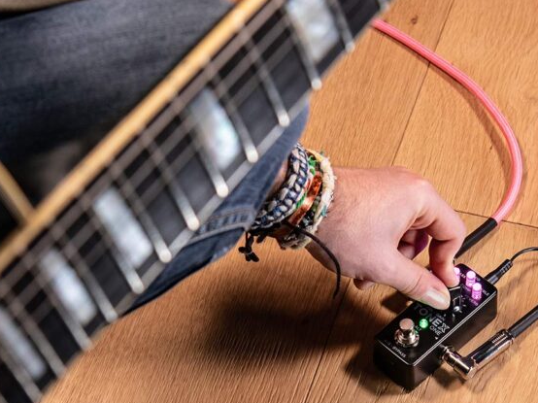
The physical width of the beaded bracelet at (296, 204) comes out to six centimetres.
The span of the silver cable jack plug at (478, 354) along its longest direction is five centimetres.
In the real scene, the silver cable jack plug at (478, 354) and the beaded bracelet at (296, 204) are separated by seventeen centimetres, point to point.
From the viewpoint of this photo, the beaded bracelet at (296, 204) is ninety-four centimetres away.
